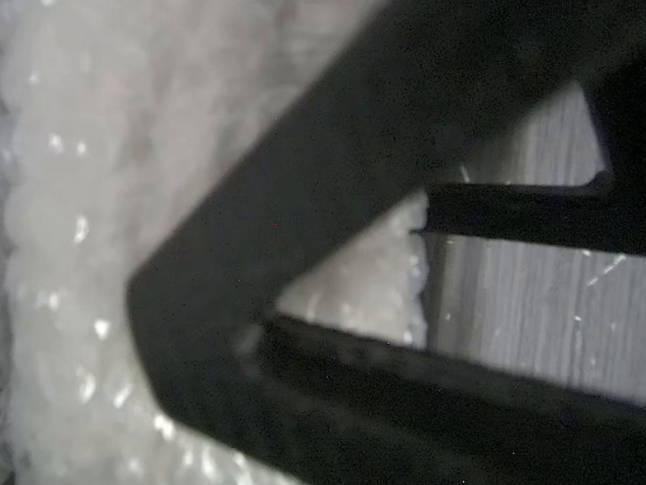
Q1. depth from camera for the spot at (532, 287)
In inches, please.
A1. 5.8 in

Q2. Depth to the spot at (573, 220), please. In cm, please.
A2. 10.6 cm

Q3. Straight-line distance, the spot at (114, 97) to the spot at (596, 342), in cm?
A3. 14.9 cm

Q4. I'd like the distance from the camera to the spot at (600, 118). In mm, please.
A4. 99 mm

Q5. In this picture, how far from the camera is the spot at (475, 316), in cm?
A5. 14.0 cm

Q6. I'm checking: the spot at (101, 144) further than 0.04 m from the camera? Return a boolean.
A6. true

